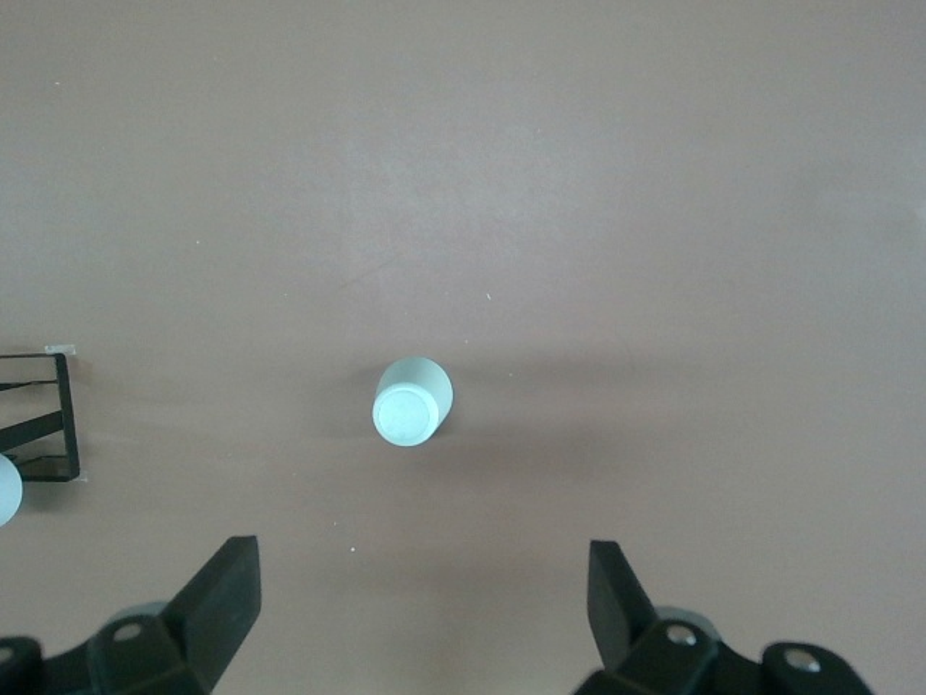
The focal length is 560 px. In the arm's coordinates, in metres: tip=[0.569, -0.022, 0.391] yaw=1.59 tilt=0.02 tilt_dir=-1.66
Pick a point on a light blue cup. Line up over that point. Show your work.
Light blue cup: pixel (413, 401)
Spot straight below the gripper: (460, 364)
Offset right in the picture ≈ -0.038 m
Offset up in the picture ≈ -0.018 m
Picture right, in the arm's axes = (cos(yaw), sin(yaw)) = (cos(1.59), sin(1.59)) = (-0.019, 1.000)
Picture up, in the arm's axes = (-sin(yaw), cos(yaw)) = (-1.000, -0.019)
Move = offset right * picture right + offset up * picture up = -0.038 * (-0.019, 1.000) + (-0.018) * (-1.000, -0.019) = (0.019, -0.038) m
Target = tip + move = (0.569, -0.022) + (0.019, -0.038) = (0.588, -0.060) m
Distance to move = sqrt(0.019^2 + (-0.038)^2) = 0.042 m
Lined up already (within 0.02 m)? 0.042 >= 0.02, so no
